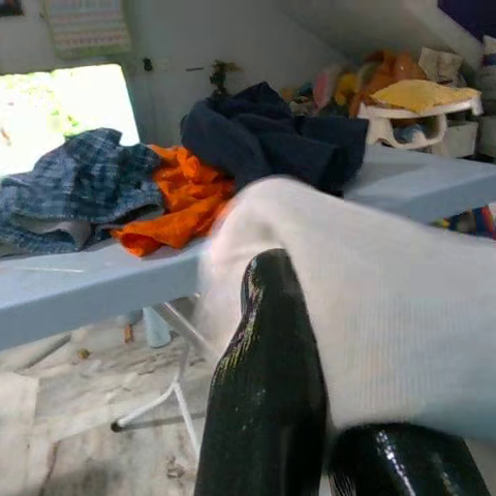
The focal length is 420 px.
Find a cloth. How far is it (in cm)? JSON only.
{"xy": [247, 133], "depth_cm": 43.9}
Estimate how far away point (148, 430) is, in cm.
110.2
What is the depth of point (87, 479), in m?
0.985
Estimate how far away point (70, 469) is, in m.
1.014
